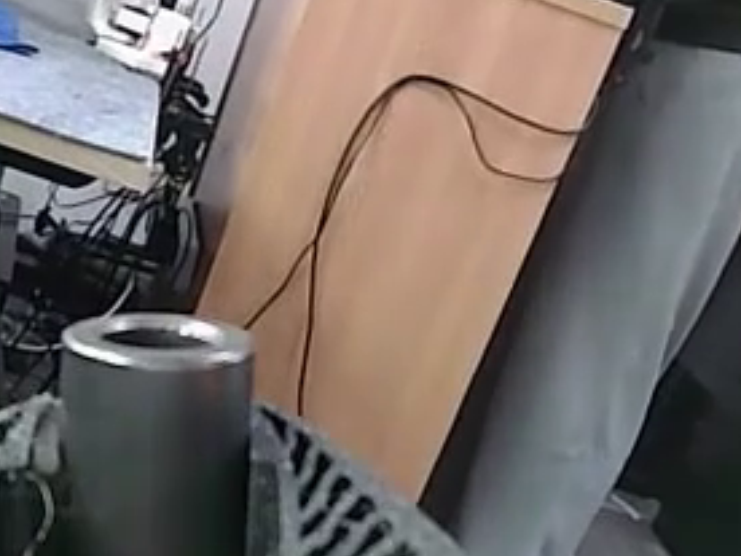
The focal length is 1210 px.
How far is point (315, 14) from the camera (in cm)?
104.0
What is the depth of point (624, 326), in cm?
117.0
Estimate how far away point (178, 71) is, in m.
1.13
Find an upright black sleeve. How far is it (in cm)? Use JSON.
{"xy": [151, 530], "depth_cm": 12.2}
